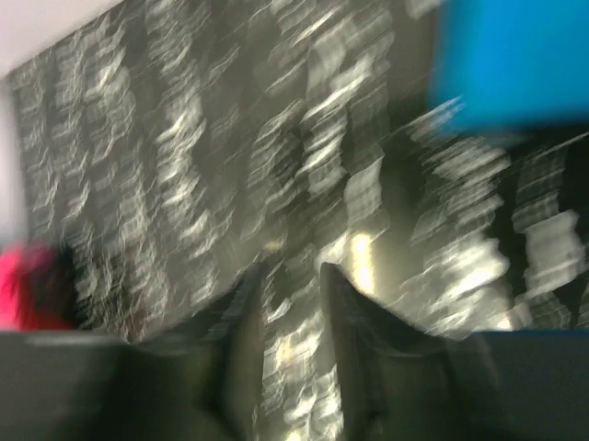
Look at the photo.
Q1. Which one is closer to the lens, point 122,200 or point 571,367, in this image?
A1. point 571,367

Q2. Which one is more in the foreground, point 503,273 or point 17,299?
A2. point 503,273

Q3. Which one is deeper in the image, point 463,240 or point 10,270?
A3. point 10,270

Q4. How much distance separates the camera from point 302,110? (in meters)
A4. 0.355

